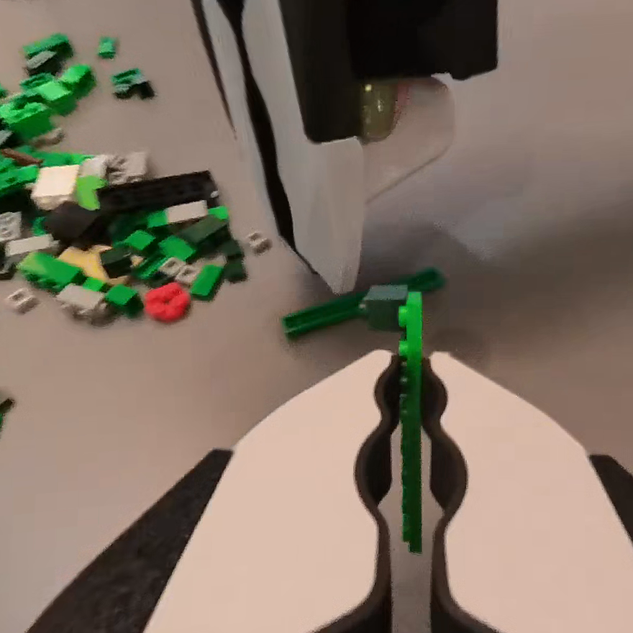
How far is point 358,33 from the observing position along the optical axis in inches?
6.39

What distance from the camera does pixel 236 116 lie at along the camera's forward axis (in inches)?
8.57

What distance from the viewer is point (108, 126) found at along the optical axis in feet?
1.054

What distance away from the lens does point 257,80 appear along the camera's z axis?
0.597 ft

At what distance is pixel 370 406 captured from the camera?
0.105 metres

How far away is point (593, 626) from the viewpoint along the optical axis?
0.059 meters

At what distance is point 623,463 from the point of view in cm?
16.9

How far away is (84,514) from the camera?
0.614 feet
